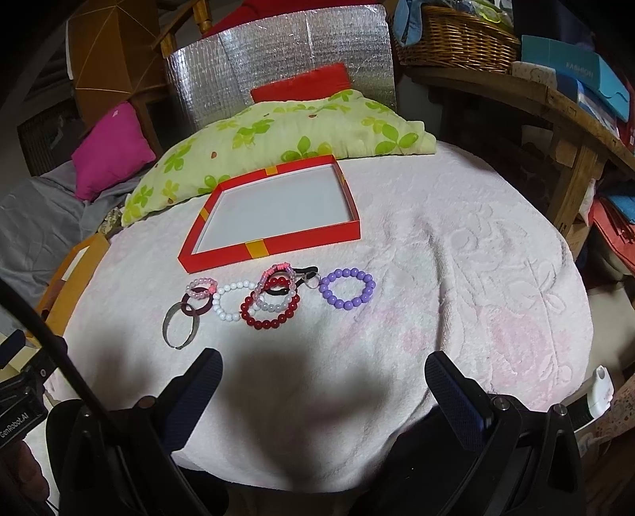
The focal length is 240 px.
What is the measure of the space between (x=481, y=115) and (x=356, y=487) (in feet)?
3.970

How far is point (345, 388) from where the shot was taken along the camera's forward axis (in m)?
0.203

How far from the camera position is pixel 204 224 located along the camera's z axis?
412 millimetres

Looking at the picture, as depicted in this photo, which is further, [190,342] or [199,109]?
[199,109]

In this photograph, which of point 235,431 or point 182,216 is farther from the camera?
point 182,216

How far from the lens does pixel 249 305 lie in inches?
10.63

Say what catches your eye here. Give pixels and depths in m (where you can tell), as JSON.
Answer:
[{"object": "white bead bracelet", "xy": [224, 313]}, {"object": "silver cuff", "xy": [171, 319], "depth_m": 0.285}, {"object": "purple bead bracelet", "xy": [348, 293]}, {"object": "red bead bracelet", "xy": [270, 322]}, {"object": "red shallow box", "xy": [278, 243], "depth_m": 0.311}]

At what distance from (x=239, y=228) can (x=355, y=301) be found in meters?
0.243

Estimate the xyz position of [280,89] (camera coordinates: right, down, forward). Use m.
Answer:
(-0.170, -0.791, 0.780)

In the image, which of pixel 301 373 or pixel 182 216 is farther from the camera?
pixel 182 216

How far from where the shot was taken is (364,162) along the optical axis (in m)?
0.509

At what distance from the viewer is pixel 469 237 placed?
0.298 meters

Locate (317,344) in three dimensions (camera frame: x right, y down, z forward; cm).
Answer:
(-0.4, 6.4, 23.2)

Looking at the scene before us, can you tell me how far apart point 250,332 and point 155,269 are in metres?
0.262

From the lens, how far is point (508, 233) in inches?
11.54

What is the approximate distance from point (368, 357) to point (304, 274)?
12.2 centimetres

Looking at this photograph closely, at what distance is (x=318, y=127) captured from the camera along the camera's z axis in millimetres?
480

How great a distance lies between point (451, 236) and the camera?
301mm
